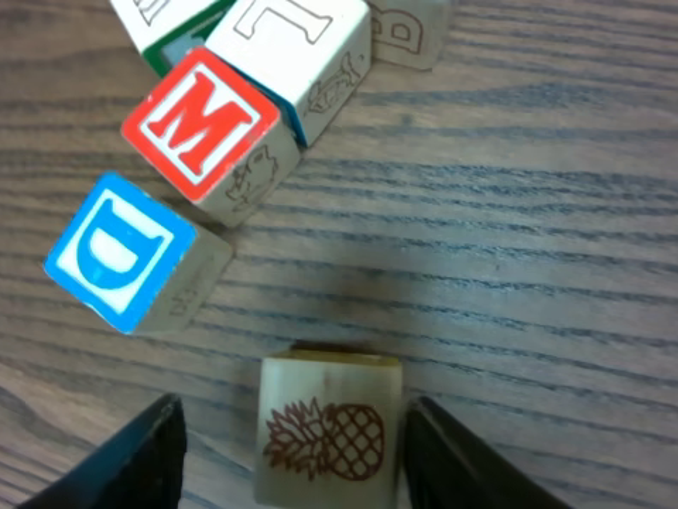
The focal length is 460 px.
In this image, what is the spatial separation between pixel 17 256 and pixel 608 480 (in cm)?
17.9

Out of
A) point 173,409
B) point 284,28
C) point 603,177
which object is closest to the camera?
point 173,409

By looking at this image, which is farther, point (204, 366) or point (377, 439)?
point (204, 366)

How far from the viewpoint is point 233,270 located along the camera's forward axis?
13.3 cm

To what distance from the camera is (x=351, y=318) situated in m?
0.128

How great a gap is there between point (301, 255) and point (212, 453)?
0.199 feet

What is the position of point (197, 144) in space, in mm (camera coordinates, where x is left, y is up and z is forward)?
(34, 26, 106)

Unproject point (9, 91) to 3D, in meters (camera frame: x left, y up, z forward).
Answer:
(0.116, 0.058, 0.149)

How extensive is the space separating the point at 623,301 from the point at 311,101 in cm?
9.4

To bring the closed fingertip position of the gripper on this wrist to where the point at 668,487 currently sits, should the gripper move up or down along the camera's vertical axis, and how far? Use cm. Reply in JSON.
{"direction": "down", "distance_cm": 2.1}

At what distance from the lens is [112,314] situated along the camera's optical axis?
10.2 centimetres

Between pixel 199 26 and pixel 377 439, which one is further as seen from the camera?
pixel 199 26

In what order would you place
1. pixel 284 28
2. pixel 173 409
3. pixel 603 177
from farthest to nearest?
pixel 603 177 → pixel 284 28 → pixel 173 409

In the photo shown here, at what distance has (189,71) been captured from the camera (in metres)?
0.109

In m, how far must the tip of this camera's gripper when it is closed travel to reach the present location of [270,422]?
0.005

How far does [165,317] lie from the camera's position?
113 millimetres

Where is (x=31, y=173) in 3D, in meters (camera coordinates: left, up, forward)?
(0.103, 0.027, 0.143)

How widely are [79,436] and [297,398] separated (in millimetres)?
79

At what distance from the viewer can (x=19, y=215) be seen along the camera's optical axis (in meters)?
0.141

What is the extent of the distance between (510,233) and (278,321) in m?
0.068

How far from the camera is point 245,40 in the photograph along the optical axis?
0.109 metres

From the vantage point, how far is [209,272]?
0.401ft

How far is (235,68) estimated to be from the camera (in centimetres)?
10.9

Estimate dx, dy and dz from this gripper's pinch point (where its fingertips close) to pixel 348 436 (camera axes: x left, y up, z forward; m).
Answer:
(-0.012, -0.002, -0.001)

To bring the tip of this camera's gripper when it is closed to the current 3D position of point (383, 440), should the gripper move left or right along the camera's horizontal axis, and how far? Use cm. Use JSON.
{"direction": "right", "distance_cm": 1.9}

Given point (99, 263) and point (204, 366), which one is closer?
point (99, 263)

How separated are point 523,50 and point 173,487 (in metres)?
0.143
